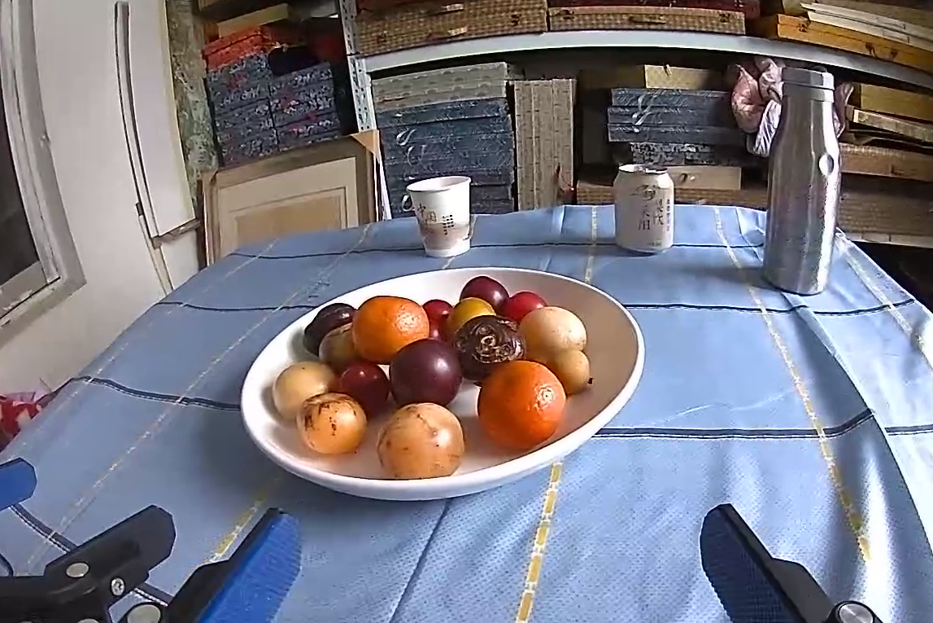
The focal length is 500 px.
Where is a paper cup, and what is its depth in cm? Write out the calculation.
Pixel: (442, 203)
Endpoints: (416, 216), (470, 216)
Size in pixels = 470 - 416 = 54 px
Physical size: about 6.2 cm
Distance = focal length * physical size / size in pixels = 500 * 6.2 / 54 = 57.4 cm
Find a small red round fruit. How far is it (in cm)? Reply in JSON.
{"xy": [524, 302], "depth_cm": 36.1}
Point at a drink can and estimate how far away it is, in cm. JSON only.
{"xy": [642, 191], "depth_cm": 47.9}
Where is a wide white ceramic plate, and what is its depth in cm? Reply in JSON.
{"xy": [614, 349], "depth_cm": 31.1}
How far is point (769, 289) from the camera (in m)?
0.42
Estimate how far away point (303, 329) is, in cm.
36.4
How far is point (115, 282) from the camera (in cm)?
114.2
